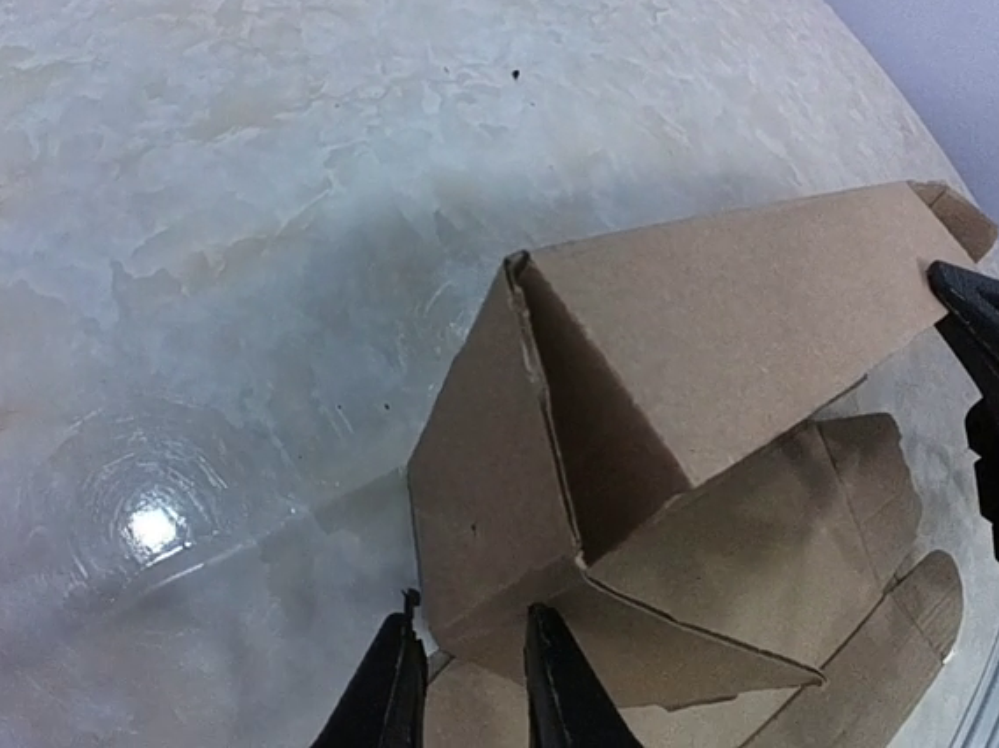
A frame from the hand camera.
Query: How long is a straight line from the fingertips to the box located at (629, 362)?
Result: roughly 5.1cm
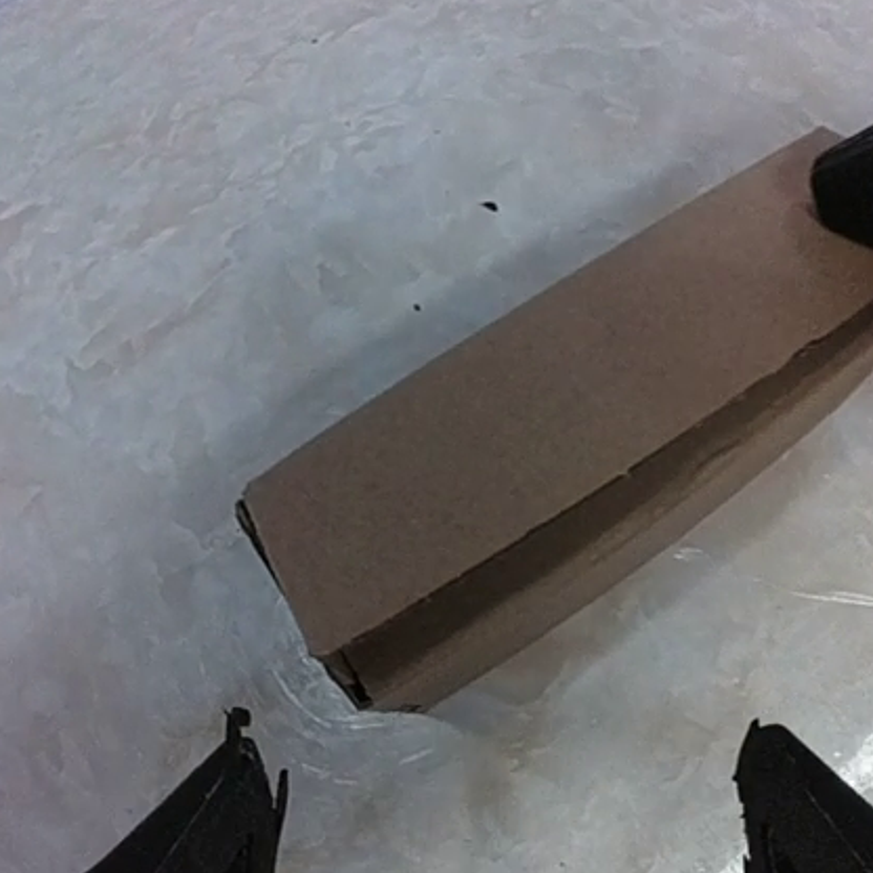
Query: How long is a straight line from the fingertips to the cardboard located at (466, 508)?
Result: roughly 5.3cm
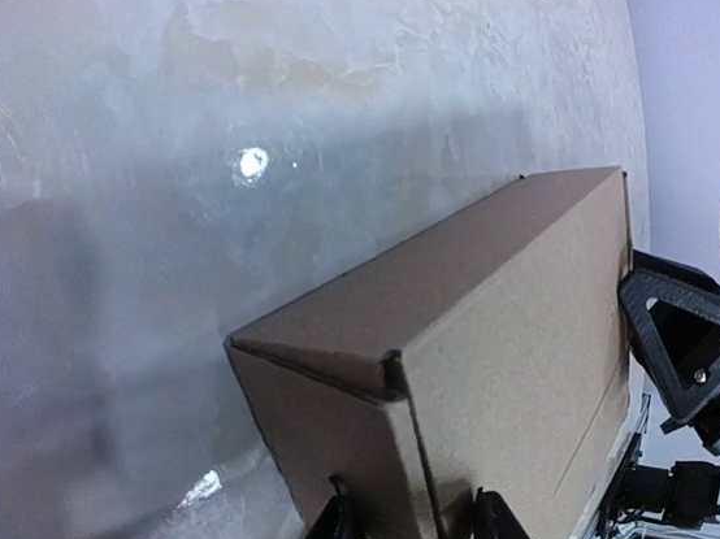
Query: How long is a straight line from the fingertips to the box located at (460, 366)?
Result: roughly 3.7cm
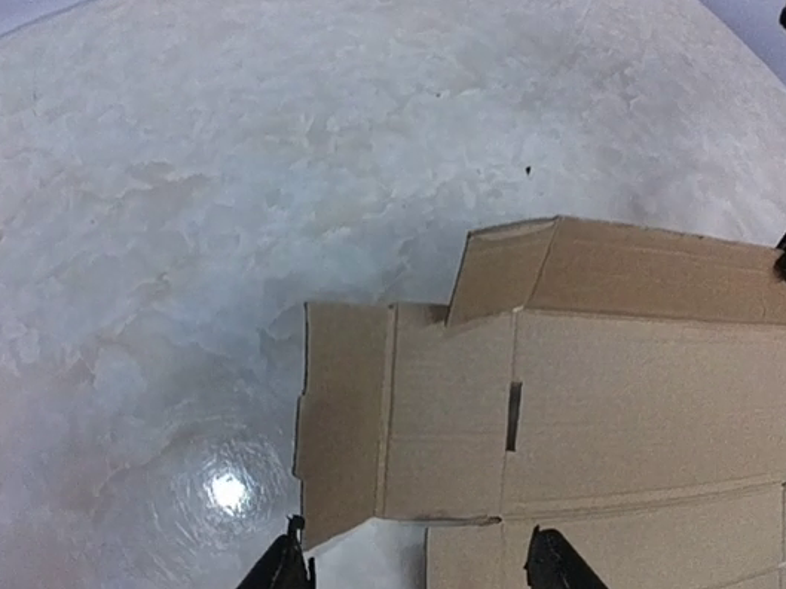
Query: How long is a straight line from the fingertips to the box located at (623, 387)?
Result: roughly 15.9cm
